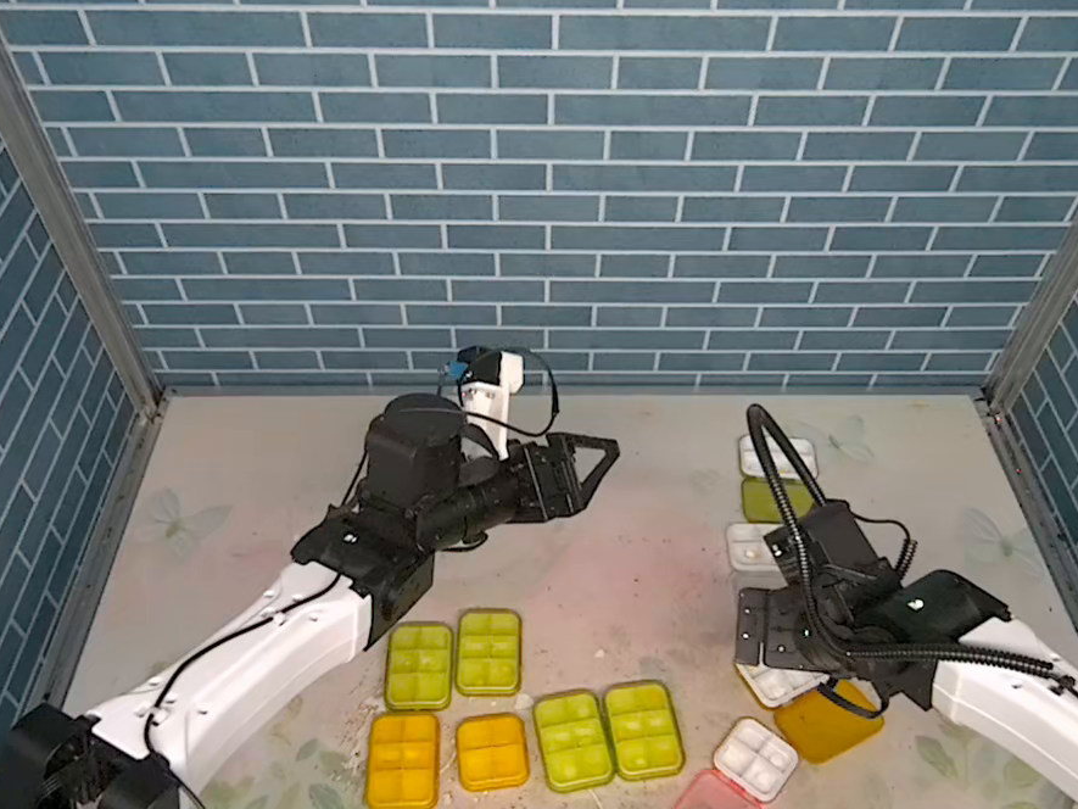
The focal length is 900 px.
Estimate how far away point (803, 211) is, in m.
1.054
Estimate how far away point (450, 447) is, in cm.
63.0
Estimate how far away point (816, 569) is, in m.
0.640
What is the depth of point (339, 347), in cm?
121.8
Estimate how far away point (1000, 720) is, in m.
0.538
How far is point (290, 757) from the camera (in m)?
0.909
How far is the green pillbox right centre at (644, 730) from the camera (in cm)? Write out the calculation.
Actual size ≈ 9.8 cm
Endpoints: (636, 681), (651, 778)
Apparent size = sqrt((651 - 636)^2 + (778 - 681)^2) = 98 px
Depth = focal length * actual size / apparent size = 900 * 9.8 / 98 = 90.0 cm
